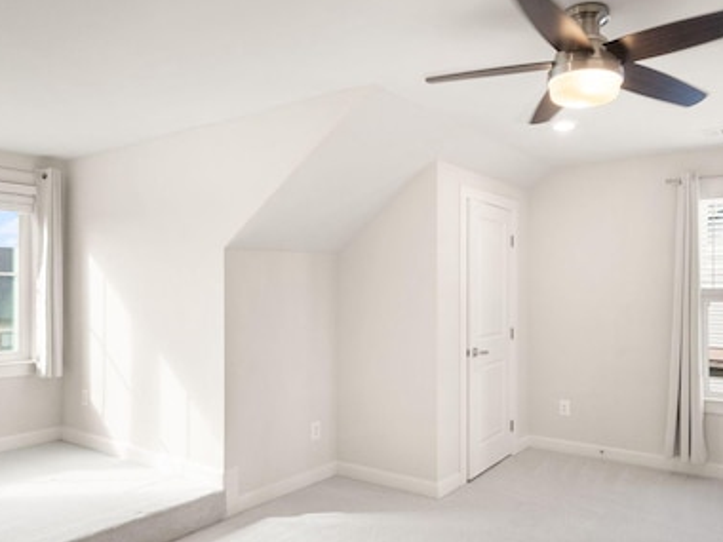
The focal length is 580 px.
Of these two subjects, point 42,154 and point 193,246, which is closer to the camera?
point 193,246

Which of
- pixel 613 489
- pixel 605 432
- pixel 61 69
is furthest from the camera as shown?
pixel 605 432

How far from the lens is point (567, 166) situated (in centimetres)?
471

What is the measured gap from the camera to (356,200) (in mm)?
3973

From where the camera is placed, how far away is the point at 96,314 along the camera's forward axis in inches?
191

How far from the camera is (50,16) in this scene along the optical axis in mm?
2453

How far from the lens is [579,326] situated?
4.66 m

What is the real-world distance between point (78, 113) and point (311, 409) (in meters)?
2.40

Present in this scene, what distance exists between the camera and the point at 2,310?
16.5ft

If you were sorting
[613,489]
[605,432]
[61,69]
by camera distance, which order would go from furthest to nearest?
1. [605,432]
2. [613,489]
3. [61,69]

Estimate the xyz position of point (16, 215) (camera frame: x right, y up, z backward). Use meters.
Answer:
(-2.69, 0.43, -5.07)

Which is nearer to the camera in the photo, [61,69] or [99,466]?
[61,69]

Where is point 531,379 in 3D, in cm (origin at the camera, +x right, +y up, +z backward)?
(150, -95, -492)

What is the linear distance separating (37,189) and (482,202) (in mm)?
3542

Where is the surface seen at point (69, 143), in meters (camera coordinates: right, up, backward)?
(-2.06, 0.92, -4.57)

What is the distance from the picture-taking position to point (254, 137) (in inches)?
145

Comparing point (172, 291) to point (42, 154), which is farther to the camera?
point (42, 154)

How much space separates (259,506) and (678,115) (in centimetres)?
357

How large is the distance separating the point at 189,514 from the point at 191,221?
1.82 meters

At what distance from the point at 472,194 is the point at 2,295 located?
3769mm

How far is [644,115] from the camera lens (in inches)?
131

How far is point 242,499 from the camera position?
3.81m

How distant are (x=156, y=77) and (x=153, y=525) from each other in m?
2.37
